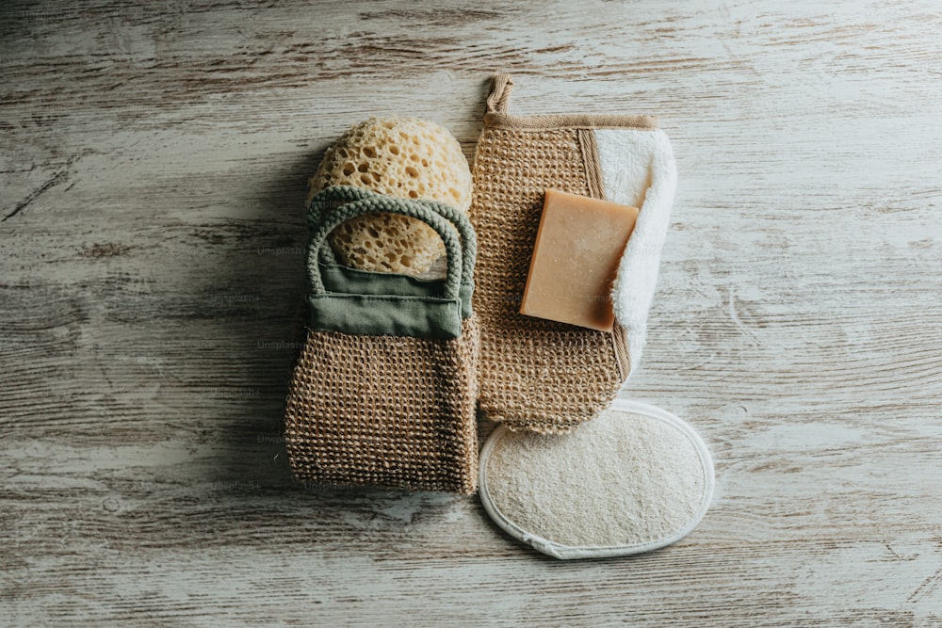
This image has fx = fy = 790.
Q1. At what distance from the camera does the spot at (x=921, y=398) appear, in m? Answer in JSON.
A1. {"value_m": 0.531}

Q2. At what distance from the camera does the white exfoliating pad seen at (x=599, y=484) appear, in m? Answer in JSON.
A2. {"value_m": 0.525}

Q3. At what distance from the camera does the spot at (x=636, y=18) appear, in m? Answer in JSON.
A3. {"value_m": 0.523}

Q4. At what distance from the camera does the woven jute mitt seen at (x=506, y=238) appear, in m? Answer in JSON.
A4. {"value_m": 0.507}

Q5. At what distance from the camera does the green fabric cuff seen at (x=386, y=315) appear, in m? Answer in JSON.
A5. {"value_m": 0.474}

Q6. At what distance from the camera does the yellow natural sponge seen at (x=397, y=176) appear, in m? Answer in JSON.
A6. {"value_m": 0.464}

